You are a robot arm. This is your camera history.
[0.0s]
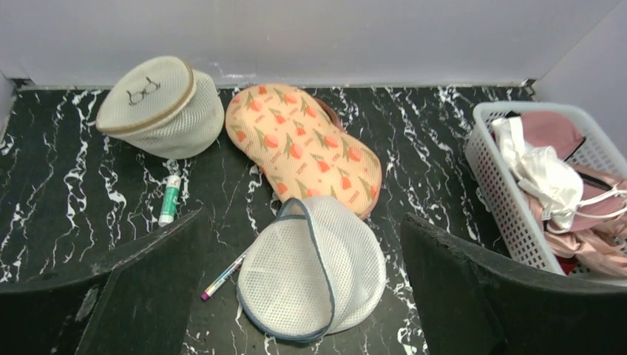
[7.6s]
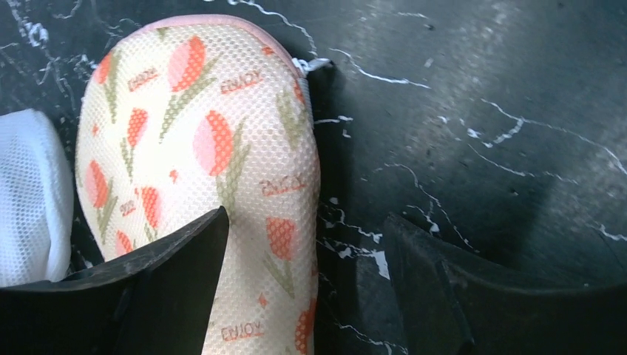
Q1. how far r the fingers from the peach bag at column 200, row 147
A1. Close to 0.059m.

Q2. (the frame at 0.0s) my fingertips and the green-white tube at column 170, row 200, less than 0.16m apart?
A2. no

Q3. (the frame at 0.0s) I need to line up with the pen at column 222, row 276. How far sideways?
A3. Should be 0.118m left.

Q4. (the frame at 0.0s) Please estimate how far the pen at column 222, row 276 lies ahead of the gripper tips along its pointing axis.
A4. The pen at column 222, row 276: 0.100m.

